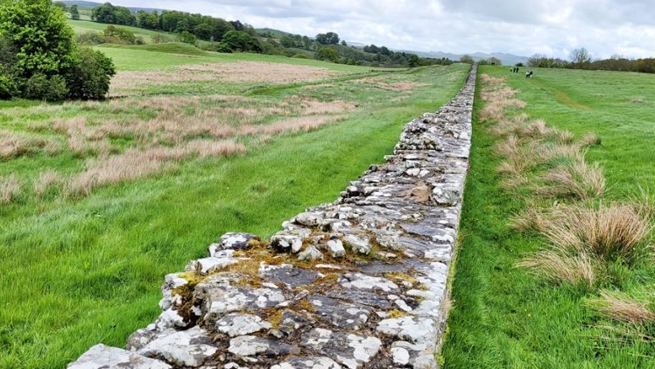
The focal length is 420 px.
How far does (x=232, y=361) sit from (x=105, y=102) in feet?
77.1

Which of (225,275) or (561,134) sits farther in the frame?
(561,134)

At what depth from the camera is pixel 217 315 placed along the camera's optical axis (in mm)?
3268

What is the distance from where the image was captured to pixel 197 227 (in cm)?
642

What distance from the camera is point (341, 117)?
2280 centimetres

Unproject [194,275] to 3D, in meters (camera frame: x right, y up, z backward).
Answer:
(-1.27, -0.87, -4.05)

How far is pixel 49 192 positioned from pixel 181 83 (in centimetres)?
3748

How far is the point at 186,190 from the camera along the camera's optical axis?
8.34m

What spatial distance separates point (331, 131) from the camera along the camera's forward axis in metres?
17.4

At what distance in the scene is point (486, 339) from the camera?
4095mm

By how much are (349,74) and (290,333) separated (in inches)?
2819

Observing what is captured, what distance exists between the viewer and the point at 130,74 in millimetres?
47485

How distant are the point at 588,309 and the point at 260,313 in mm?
3334

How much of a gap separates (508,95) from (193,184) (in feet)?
107

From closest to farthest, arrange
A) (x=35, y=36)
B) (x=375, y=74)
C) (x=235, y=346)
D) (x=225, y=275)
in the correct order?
(x=235, y=346) → (x=225, y=275) → (x=35, y=36) → (x=375, y=74)

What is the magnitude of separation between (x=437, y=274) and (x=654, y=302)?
2.01 m

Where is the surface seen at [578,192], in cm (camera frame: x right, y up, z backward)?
(485, -15, -808)

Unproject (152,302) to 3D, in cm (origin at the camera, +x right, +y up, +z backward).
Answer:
(-172, -116, -417)

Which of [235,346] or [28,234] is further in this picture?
[28,234]

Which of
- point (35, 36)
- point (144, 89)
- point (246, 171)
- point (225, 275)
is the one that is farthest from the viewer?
point (144, 89)

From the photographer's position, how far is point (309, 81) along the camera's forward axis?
52.5m

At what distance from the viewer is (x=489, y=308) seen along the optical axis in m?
4.74

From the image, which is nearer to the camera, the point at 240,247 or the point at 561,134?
the point at 240,247
